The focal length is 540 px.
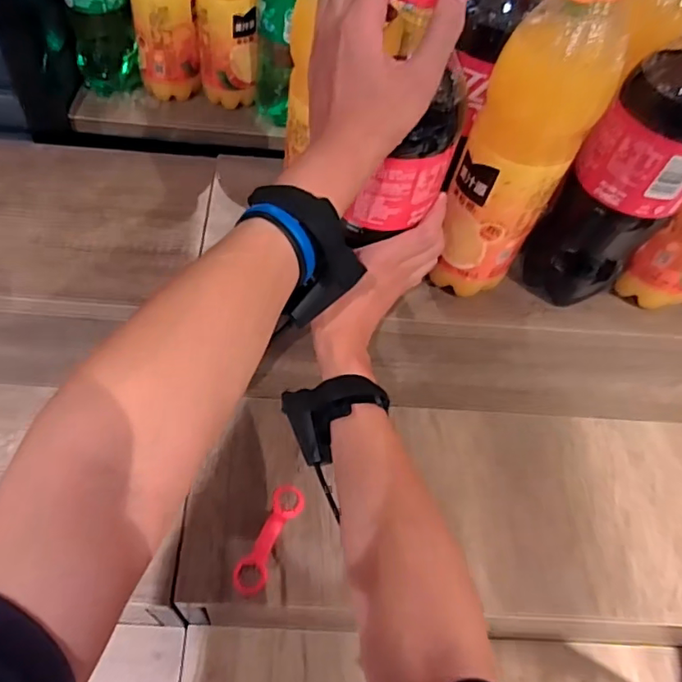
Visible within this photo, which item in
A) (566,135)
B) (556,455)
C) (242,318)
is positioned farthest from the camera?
(556,455)

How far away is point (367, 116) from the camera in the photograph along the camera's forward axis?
362mm

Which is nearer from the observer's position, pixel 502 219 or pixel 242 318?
pixel 242 318

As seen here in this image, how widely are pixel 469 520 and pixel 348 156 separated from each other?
0.512 meters

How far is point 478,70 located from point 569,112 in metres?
0.109

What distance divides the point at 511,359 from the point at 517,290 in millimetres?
88

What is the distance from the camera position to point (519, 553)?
0.695m

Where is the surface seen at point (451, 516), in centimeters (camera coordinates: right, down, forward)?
(13.6, 22.3, 70.2)

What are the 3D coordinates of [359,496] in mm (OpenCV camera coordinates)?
(12, 116, 406)

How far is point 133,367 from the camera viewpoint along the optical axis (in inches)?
9.69

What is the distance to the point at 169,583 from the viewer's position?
23.99 inches

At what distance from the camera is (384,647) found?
348 millimetres

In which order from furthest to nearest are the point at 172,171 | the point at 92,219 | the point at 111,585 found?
the point at 172,171 → the point at 92,219 → the point at 111,585

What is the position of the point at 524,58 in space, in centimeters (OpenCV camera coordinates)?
(14.2, -22.4, 44.8)

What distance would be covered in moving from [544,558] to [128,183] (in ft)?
2.308

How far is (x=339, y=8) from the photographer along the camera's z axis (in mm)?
356

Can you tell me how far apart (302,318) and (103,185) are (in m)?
0.435

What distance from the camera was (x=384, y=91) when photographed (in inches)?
14.13

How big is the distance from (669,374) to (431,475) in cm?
32.3

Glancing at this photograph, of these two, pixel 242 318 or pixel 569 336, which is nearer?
pixel 242 318

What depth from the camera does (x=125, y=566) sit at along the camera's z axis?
0.721 feet

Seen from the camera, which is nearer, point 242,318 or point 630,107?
point 242,318

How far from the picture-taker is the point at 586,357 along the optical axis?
710 millimetres
